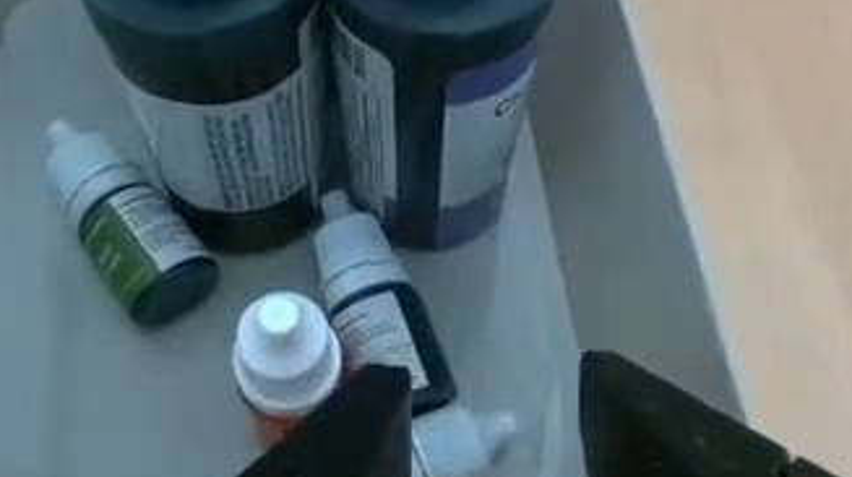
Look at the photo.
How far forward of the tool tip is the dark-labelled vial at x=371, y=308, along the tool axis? ~1.9 in
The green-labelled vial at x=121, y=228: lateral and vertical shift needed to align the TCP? 2.7 in left, 0.0 in up
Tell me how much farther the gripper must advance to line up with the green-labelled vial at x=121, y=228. ~2.3 in
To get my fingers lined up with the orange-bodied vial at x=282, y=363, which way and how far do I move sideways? 1.2 in left
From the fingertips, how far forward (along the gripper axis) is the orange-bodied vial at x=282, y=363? ~0.7 in
